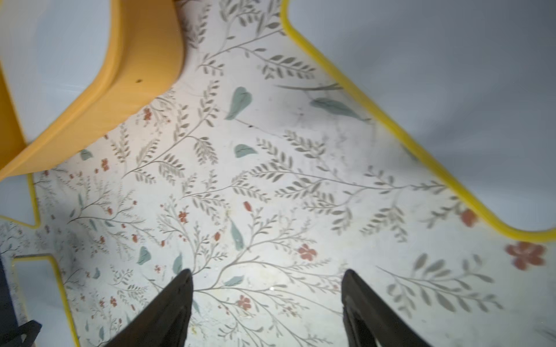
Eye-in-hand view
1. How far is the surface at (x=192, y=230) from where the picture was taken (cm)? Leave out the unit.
21.6
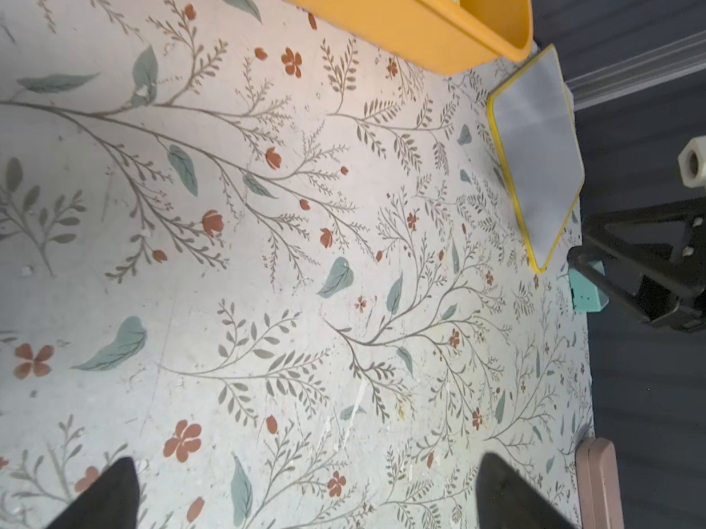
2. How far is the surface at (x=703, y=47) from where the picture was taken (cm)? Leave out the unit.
63.6
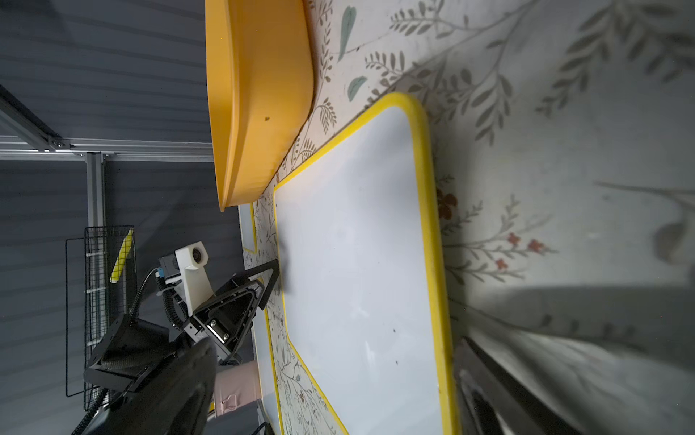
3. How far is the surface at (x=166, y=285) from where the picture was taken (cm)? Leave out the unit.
31.4
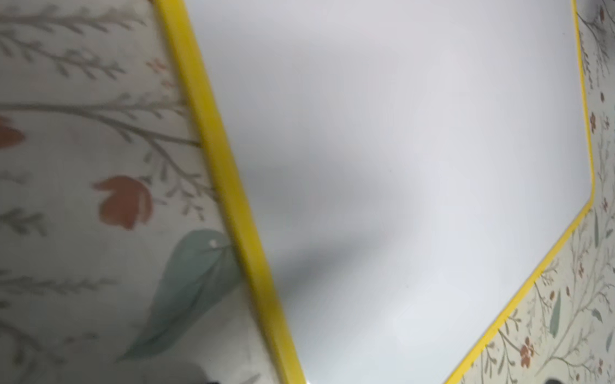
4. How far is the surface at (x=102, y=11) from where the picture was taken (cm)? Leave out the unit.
9.1
